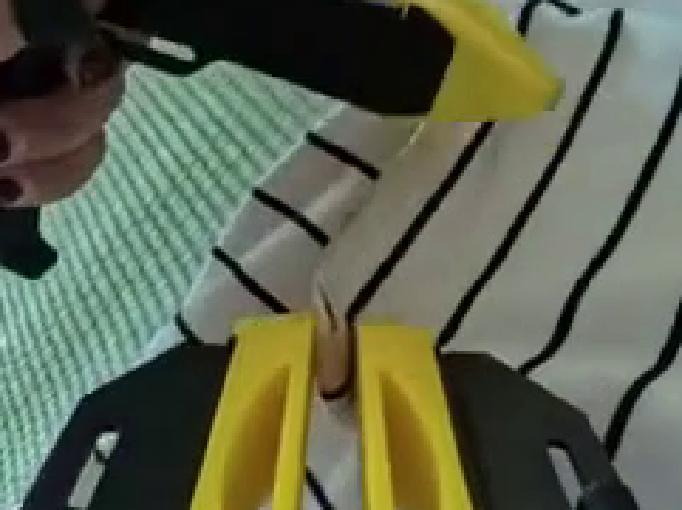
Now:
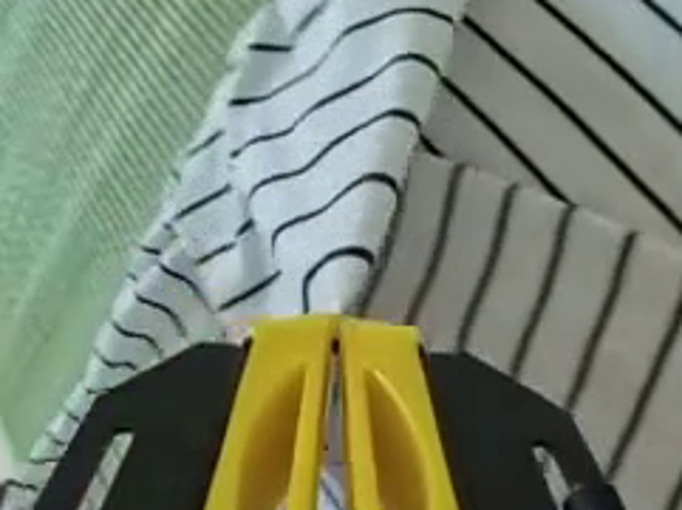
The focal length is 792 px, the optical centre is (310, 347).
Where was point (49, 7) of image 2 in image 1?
hidden
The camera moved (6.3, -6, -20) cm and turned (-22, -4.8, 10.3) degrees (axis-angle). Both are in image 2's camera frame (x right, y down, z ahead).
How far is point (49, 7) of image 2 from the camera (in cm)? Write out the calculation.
In image 1: hidden, so can't triangulate
Depth ≈ 50.9 cm
